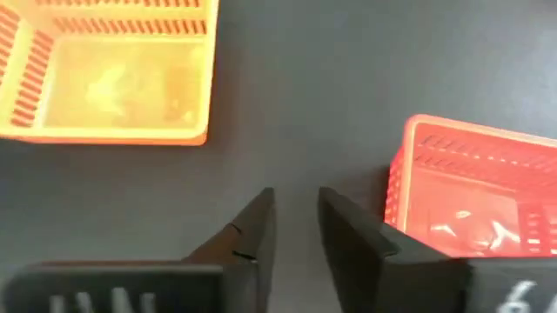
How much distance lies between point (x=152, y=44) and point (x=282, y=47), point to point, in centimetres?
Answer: 10.2 cm
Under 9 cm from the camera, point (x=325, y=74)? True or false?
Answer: false
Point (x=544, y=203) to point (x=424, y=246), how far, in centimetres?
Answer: 19.7 cm
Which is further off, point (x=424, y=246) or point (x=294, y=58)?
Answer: point (x=294, y=58)
